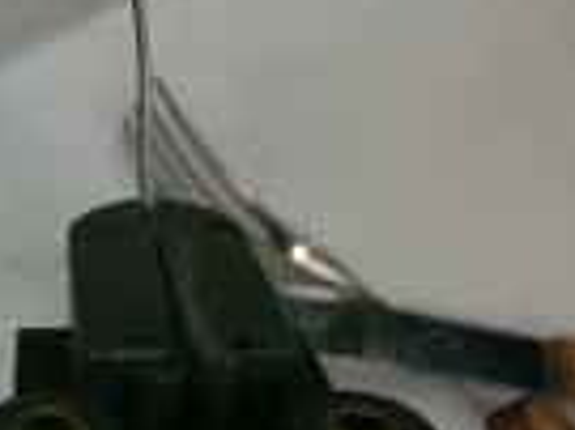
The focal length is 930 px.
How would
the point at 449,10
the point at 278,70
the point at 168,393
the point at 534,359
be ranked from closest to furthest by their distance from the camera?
1. the point at 168,393
2. the point at 534,359
3. the point at 278,70
4. the point at 449,10

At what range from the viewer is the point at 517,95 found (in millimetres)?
253

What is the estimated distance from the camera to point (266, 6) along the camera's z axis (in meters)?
0.24

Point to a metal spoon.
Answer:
(134, 23)

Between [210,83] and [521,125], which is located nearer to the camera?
[210,83]

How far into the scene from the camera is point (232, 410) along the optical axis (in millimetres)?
80

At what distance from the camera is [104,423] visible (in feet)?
0.23

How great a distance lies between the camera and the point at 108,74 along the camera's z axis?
213mm

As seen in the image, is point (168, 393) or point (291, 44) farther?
point (291, 44)

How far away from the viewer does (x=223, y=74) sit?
0.736 feet

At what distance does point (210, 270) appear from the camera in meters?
0.09

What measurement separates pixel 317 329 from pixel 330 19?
0.287ft

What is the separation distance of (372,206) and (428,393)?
44 millimetres

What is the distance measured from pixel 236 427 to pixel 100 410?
0.043 feet

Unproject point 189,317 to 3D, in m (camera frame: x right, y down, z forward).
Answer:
(-0.009, 0.010, 0.087)

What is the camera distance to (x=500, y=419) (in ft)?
0.69

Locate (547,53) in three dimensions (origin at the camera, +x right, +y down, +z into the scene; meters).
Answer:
(0.065, -0.042, 0.261)

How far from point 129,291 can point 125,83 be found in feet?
0.43
